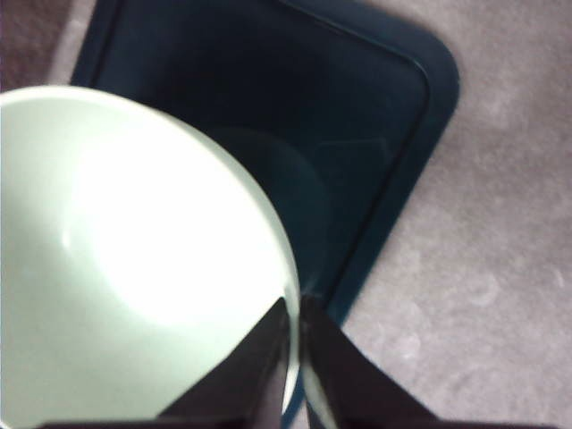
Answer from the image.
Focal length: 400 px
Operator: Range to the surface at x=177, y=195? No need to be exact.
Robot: Maybe 15 centimeters.
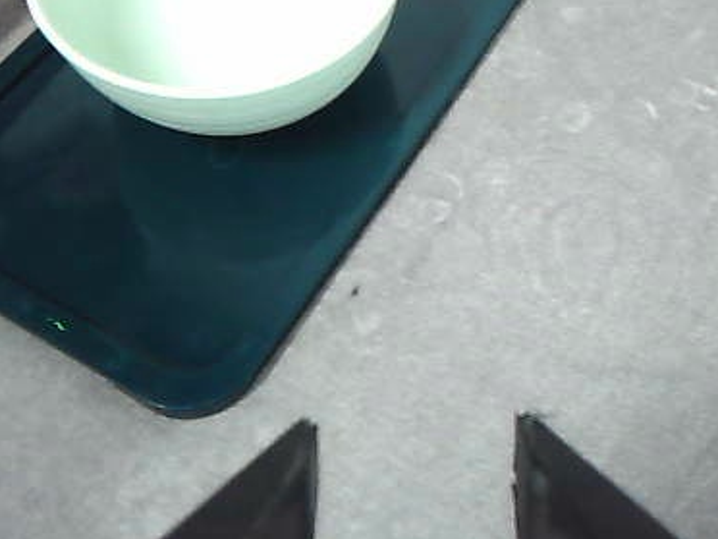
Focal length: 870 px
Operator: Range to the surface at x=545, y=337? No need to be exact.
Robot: Maybe 31 centimeters.
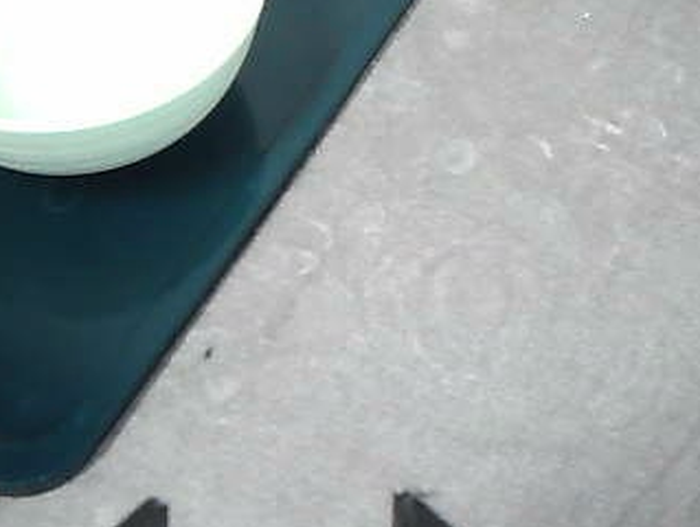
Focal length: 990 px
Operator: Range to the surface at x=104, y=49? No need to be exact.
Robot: Maybe 36 centimeters.
